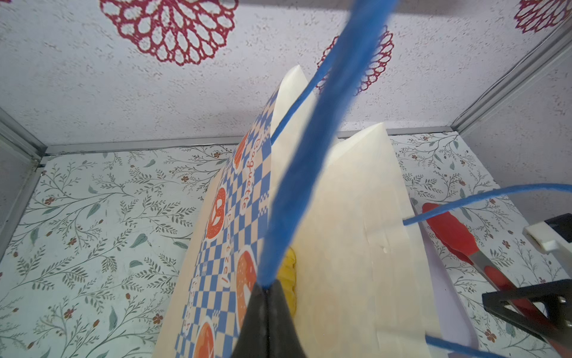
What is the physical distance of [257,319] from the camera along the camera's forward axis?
2.69 inches

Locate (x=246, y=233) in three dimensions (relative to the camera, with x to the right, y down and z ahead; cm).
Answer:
(-1.5, 3.3, 12.7)

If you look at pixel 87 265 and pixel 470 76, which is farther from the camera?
pixel 470 76

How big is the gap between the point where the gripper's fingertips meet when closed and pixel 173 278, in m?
0.333

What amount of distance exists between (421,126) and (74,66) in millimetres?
882

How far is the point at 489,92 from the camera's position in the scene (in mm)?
578

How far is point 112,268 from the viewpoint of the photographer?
35.4cm

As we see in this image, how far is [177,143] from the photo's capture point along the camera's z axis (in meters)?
0.500

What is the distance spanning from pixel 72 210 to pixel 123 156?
5.41 inches

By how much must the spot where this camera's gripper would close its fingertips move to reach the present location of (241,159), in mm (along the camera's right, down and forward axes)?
(-27, -66, 93)

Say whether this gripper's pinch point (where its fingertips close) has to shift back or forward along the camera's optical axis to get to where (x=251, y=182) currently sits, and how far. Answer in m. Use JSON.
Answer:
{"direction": "forward", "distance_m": 0.055}

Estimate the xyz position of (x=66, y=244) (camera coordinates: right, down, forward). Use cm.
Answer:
(-37.2, 11.6, 36.6)

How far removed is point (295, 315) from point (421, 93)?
613mm

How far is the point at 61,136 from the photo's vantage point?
466mm

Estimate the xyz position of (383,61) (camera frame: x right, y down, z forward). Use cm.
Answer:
(25.7, -24.5, 45.0)

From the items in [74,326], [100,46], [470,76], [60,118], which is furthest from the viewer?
[470,76]

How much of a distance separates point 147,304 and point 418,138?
749mm

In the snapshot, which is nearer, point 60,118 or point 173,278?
point 173,278

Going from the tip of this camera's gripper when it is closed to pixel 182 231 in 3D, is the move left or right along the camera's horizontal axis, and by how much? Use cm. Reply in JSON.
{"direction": "left", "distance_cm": 17.3}

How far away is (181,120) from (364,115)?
49.7cm

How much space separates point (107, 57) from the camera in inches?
13.92

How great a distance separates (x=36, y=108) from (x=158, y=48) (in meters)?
0.293

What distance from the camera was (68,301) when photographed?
325mm

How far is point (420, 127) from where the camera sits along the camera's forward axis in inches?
24.86

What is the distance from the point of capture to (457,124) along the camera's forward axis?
66.5cm

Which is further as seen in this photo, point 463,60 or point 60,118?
point 463,60

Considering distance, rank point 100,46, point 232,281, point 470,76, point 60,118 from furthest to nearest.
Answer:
point 470,76, point 60,118, point 100,46, point 232,281
